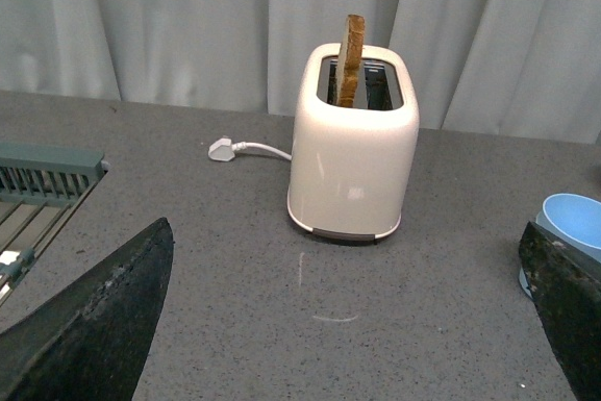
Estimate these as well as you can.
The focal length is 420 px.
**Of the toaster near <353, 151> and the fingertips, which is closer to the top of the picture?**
The toaster near <353, 151> is nearer the top of the picture than the fingertips.

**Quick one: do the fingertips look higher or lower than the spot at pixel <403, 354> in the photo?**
The fingertips are higher in the photo.

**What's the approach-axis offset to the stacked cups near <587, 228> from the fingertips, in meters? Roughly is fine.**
About 0.25m, forward only.

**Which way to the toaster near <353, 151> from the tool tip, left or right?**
Hmm, right.

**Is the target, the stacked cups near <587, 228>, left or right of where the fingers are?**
Right.

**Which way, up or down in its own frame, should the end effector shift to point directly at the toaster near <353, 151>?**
It's down.

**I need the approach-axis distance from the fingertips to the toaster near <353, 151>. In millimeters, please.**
277mm more.

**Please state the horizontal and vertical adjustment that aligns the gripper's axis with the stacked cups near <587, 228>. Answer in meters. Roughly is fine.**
It's 0.29m right and 0.21m down.

